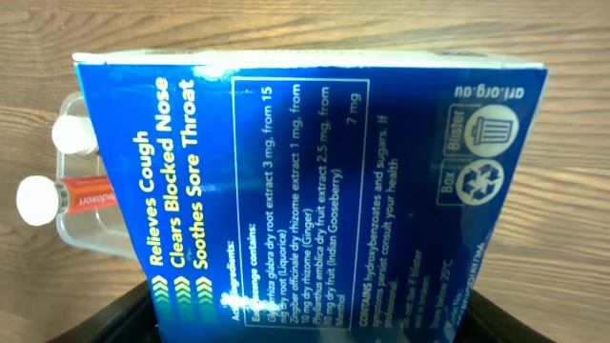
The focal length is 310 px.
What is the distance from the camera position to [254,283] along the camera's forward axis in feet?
0.22

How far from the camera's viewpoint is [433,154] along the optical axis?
0.06 m

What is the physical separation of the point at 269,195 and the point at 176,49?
34.6 cm

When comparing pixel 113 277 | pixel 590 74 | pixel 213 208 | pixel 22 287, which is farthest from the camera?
pixel 22 287

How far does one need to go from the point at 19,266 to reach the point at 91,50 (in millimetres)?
306

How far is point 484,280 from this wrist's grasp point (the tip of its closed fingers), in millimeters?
258

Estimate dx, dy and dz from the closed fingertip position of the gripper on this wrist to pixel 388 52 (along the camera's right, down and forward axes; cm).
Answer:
(8.2, -14.6, 19.7)

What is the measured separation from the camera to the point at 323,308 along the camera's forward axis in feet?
0.22

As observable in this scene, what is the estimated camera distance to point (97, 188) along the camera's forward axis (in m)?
0.24

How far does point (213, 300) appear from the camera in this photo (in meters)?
0.07

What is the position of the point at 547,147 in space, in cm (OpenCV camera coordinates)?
(21.1, -2.0, 26.4)

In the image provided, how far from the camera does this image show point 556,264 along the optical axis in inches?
10.49

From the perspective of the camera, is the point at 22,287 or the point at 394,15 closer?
the point at 394,15

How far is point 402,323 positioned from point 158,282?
0.180 feet

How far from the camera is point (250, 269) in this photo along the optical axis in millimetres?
65

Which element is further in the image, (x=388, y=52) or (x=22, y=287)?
(x=22, y=287)

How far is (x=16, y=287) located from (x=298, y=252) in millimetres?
545

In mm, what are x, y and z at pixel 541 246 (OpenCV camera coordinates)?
(210, 67, 268)

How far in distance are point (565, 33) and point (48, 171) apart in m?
0.58

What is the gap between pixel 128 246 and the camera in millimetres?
367

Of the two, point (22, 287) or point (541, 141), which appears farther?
point (22, 287)

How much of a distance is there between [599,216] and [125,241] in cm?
47.7

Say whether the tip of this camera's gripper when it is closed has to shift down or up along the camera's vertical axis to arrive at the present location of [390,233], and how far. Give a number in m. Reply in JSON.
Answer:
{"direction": "up", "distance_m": 0.022}

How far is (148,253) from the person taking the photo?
0.07 metres

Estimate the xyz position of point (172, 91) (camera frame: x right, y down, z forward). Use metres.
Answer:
(-0.022, -0.014, 0.054)

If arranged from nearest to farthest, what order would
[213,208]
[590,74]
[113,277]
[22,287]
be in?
1. [213,208]
2. [590,74]
3. [113,277]
4. [22,287]

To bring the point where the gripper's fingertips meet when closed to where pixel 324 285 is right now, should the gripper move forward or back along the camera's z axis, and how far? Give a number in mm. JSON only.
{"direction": "back", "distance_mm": 29}
